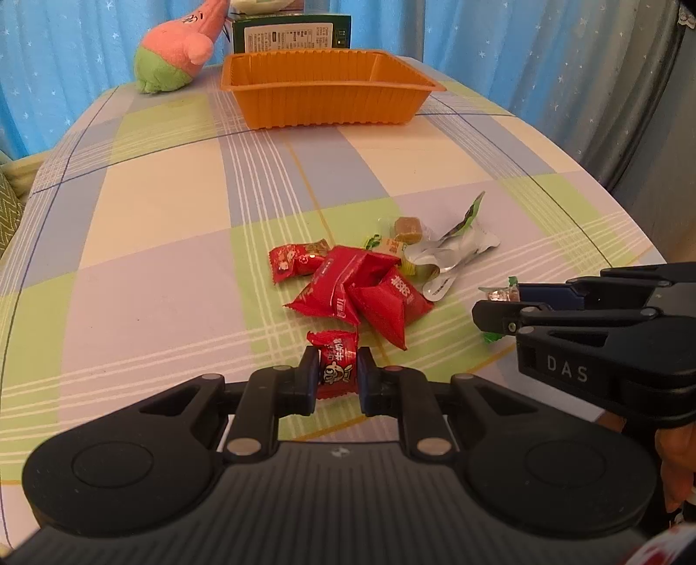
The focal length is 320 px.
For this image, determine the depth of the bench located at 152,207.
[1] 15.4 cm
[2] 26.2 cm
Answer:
[2] 26.2 cm
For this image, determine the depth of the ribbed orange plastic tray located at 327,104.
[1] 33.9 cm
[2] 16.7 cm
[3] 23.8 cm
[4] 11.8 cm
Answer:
[1] 33.9 cm
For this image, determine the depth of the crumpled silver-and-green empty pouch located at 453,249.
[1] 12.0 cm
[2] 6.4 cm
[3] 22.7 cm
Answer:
[3] 22.7 cm
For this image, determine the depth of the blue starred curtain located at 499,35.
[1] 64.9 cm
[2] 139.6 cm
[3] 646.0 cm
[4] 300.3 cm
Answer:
[1] 64.9 cm
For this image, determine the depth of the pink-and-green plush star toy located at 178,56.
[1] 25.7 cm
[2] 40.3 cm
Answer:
[2] 40.3 cm
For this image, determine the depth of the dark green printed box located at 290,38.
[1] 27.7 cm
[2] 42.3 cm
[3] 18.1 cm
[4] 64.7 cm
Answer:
[2] 42.3 cm
